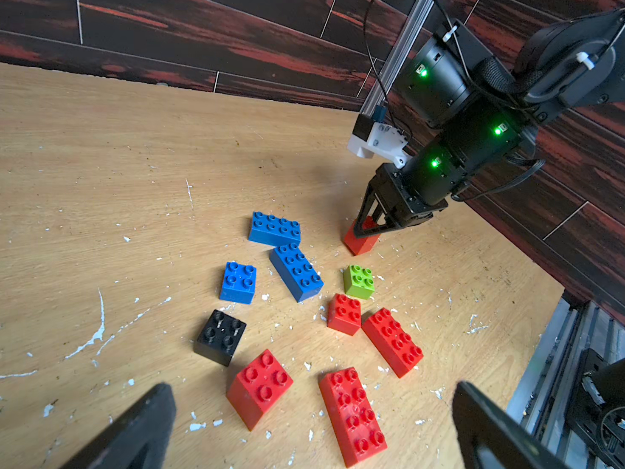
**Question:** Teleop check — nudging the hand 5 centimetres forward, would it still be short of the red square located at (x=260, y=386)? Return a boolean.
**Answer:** True

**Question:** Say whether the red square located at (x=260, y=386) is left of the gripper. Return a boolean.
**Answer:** True

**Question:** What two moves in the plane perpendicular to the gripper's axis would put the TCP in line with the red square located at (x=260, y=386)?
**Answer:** Left: 3.1 centimetres, down: 9.7 centimetres

